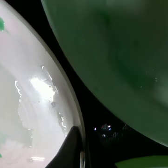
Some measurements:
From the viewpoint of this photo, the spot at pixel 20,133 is 103 millimeters away.
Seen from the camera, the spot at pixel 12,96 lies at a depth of 94 millimeters.
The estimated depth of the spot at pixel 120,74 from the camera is 83 millimeters.
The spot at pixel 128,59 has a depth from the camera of 80 millimeters.
